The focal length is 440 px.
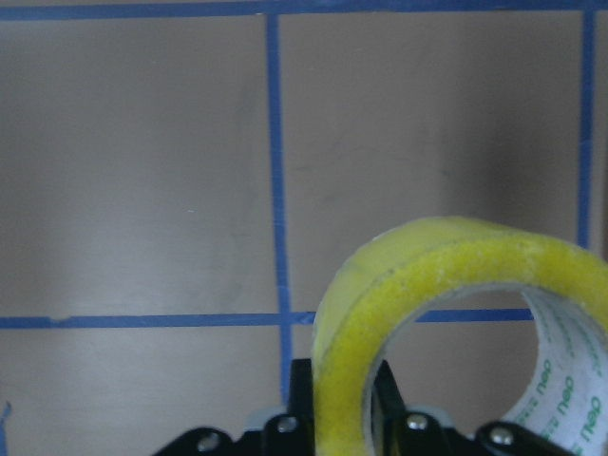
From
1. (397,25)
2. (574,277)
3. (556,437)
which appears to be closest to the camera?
(574,277)

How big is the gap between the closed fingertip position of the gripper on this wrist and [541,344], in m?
0.09

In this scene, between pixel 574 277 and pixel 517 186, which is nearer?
pixel 574 277

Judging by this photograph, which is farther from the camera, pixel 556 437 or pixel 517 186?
pixel 517 186

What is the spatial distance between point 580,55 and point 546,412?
28.0 cm

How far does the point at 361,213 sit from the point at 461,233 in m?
0.20

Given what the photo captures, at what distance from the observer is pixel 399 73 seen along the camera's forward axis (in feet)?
1.09

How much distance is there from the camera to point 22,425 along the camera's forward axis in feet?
1.21

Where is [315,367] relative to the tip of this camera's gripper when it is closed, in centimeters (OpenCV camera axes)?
(-0.8, -1.2, -1.4)

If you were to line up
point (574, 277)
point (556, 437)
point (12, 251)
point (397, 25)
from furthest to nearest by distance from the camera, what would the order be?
point (12, 251) → point (397, 25) → point (556, 437) → point (574, 277)

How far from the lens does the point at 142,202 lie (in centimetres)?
34.5

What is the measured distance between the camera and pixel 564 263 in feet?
0.44

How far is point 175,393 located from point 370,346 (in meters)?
0.28

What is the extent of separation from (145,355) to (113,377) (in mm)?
34

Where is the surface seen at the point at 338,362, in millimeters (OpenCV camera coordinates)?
(10, 43, 140)

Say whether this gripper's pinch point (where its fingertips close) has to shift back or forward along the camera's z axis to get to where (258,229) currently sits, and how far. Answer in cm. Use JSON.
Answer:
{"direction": "forward", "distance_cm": 18.7}

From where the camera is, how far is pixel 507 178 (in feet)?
1.12

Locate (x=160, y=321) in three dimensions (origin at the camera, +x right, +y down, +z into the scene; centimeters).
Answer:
(-11.8, 7.6, 35.7)

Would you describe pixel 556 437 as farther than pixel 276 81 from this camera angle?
No

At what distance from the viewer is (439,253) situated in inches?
5.37

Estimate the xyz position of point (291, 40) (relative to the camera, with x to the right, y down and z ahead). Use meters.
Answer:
(-0.011, -0.140, 0.329)

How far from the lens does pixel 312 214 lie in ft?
1.13

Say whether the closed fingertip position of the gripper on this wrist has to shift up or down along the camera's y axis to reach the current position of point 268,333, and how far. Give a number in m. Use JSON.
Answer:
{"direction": "down", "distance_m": 0.028}

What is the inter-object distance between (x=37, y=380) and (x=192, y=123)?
0.815 feet

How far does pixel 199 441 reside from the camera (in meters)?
0.10

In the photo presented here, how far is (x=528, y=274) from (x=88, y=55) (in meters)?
0.34

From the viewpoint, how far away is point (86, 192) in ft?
1.13
